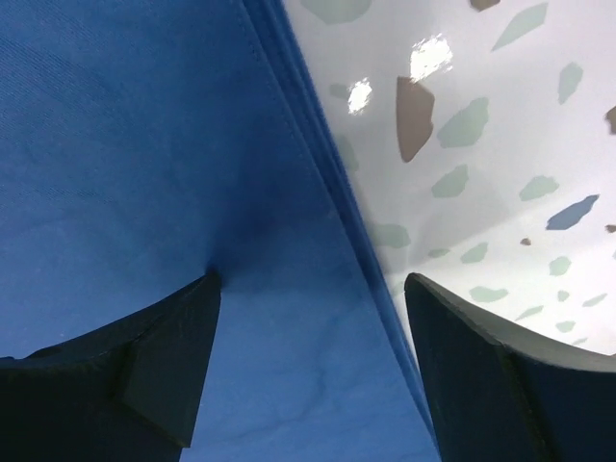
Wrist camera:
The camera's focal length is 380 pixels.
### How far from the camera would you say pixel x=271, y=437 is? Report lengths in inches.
9.1 inches from the camera.

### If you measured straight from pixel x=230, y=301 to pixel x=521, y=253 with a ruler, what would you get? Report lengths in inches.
It comes to 4.8 inches.

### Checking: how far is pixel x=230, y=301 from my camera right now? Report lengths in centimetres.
15.6 centimetres or so.

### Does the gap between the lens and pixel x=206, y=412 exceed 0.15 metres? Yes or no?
Yes

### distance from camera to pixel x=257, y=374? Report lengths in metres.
About 0.192 metres.

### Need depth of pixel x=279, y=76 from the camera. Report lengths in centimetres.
Close to 10.6 centimetres.

